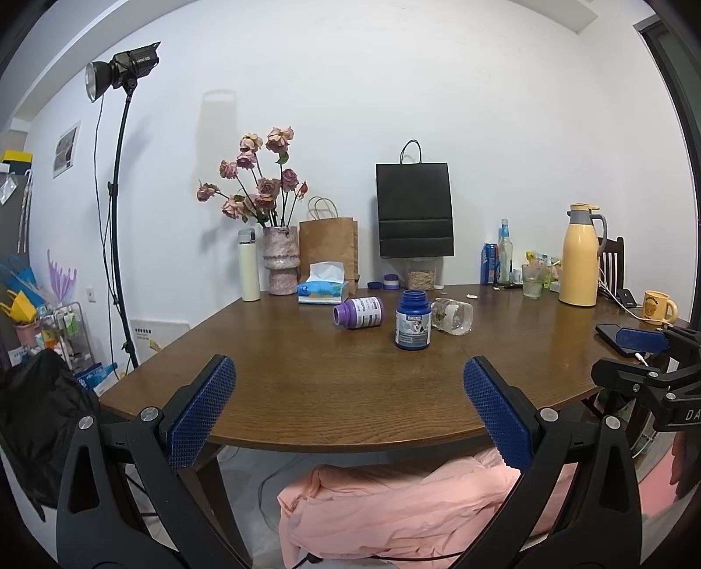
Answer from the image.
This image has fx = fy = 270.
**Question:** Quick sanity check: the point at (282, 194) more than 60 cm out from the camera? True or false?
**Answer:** True.

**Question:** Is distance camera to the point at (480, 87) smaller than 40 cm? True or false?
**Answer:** False.

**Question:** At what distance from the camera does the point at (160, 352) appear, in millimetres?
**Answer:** That's 421 mm.

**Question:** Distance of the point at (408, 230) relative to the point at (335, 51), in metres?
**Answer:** Best guess: 0.854 m.

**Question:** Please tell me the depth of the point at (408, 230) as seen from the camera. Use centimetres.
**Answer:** I'd estimate 86.1 cm.

